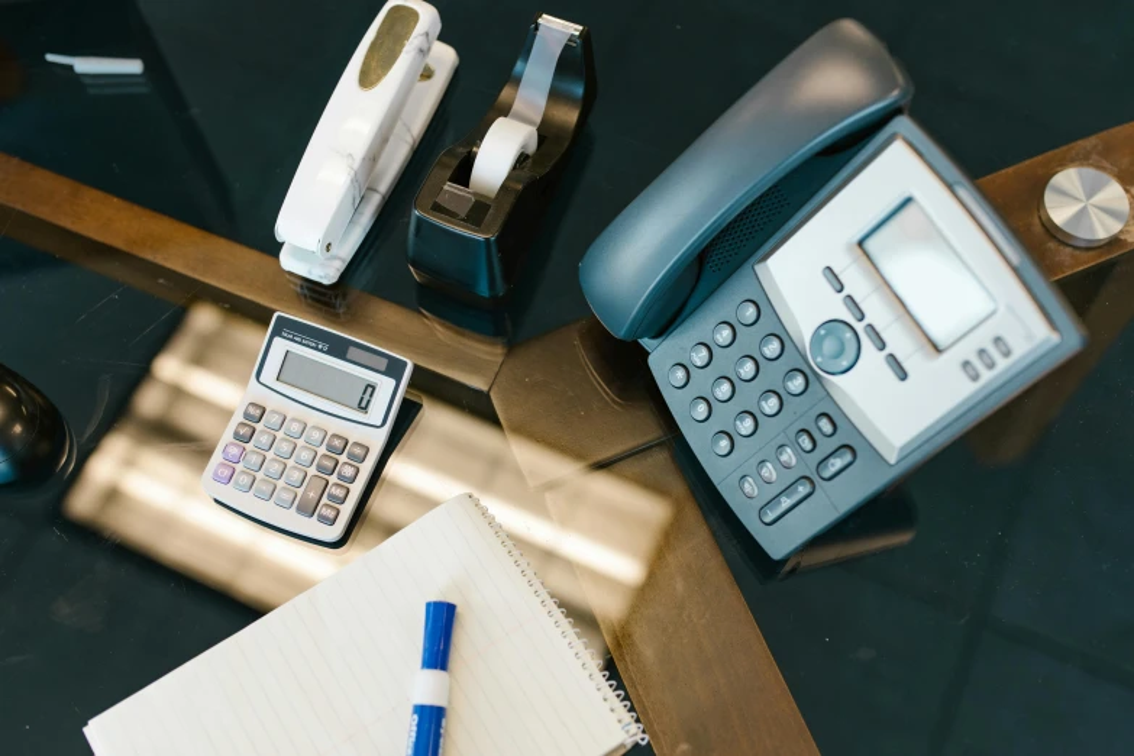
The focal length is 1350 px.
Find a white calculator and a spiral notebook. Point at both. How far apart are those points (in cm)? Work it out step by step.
White calculator: pixel (309, 429), depth ≈ 70.0 cm
Spiral notebook: pixel (380, 655), depth ≈ 65.1 cm
Gap across the image ≈ 11.5 cm
Depth gap = 70.0 − 65.1 = 4.9 cm
Distance = √(gap across the image² + depth gap²) = √(11.5² + 4.9²) = 12.5 cm
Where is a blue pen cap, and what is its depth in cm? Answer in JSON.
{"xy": [438, 635], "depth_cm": 64.5}
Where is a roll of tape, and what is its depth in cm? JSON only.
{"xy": [500, 154], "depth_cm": 70.6}
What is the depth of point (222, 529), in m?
0.70
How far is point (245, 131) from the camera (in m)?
0.80
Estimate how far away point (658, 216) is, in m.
0.66
